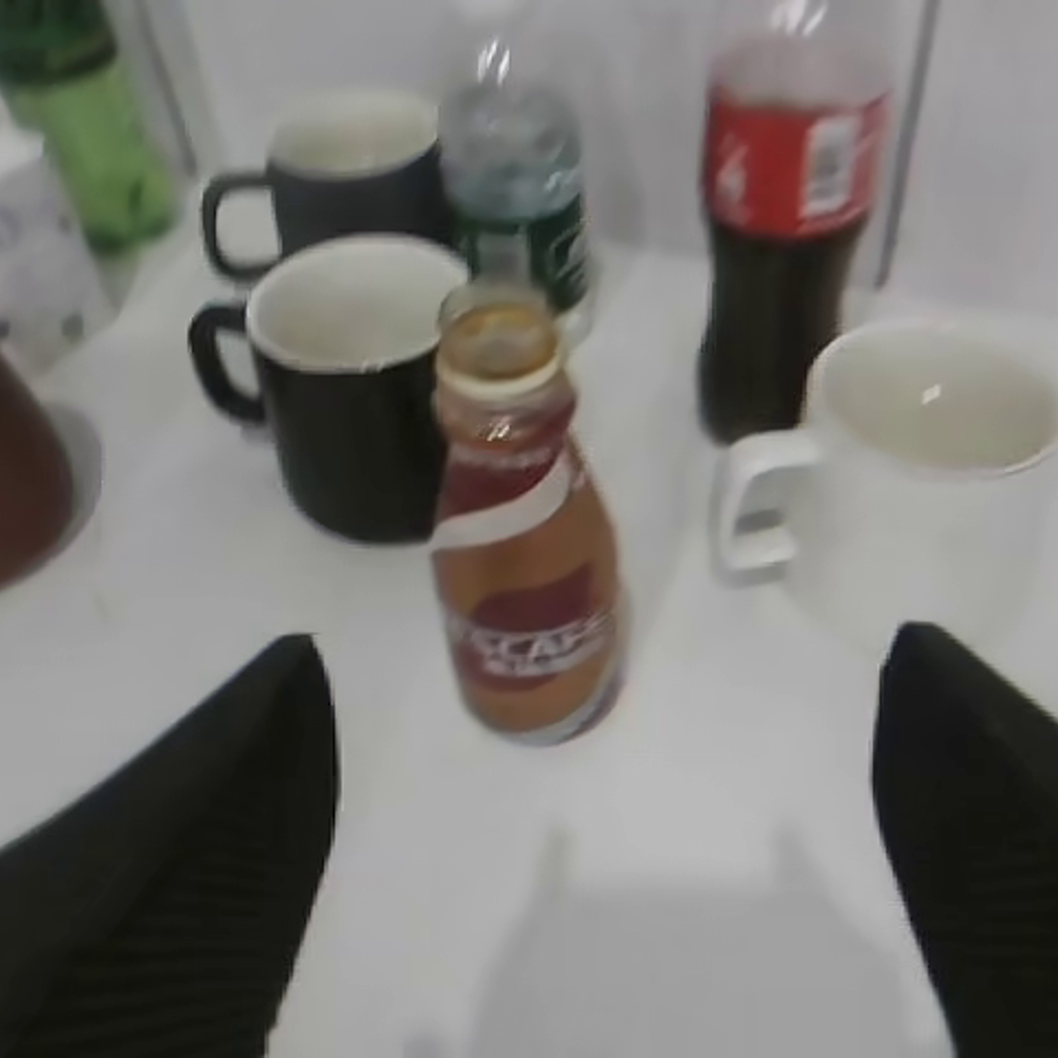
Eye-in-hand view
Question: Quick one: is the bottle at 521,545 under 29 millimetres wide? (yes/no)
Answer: No.

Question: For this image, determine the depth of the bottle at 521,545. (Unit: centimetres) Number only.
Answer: 25.0

